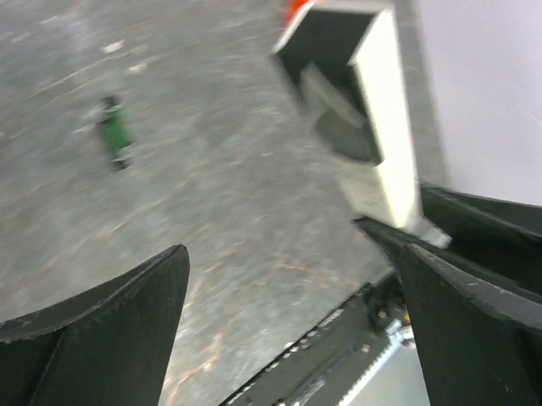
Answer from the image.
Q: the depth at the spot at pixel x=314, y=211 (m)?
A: 0.471 m
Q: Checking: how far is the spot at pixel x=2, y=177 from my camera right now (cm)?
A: 26.8 cm
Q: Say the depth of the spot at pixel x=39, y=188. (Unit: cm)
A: 28.2 cm
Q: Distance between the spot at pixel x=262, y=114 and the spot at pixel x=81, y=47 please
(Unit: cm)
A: 18.6 cm
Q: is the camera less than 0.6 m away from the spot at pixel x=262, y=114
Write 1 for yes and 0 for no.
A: 1
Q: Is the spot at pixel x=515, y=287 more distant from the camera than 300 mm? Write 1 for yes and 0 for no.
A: 0
